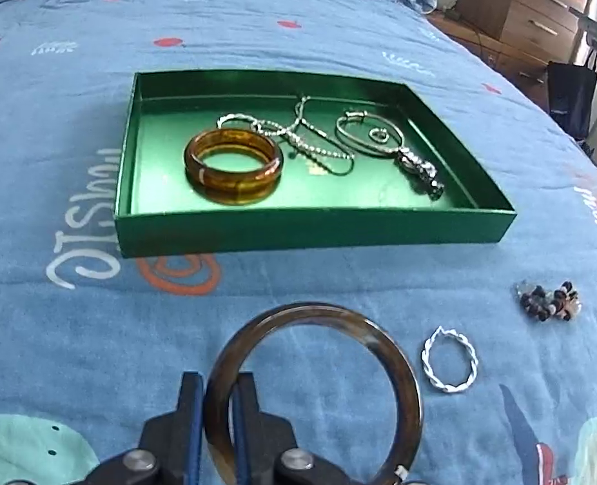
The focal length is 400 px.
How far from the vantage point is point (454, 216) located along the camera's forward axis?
0.893 ft

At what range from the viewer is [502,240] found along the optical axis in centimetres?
31.7

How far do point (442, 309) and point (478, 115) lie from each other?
39.4cm

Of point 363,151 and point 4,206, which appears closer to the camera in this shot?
point 4,206

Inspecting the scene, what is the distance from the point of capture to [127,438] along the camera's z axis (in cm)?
16.1

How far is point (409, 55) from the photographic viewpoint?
0.66 meters

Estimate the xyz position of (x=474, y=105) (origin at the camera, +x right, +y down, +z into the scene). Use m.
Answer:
(0.279, -0.212, 0.546)

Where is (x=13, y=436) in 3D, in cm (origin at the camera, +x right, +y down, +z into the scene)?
(-13.9, 9.7, 14.2)

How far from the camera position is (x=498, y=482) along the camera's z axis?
176 mm

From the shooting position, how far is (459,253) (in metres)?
0.29

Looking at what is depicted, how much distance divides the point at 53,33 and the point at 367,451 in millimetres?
748

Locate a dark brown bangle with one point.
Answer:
(392, 361)

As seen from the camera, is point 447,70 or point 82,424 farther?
point 447,70

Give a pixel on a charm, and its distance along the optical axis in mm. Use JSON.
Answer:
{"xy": [379, 142], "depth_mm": 373}

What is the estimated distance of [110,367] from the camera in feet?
0.59

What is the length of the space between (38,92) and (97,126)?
0.459ft

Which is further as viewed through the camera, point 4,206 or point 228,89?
point 228,89

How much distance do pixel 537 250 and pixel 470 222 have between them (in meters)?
0.10

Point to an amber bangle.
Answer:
(234, 166)

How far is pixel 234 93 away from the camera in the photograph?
1.269 ft

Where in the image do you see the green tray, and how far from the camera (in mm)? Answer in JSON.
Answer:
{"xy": [314, 232], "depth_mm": 250}
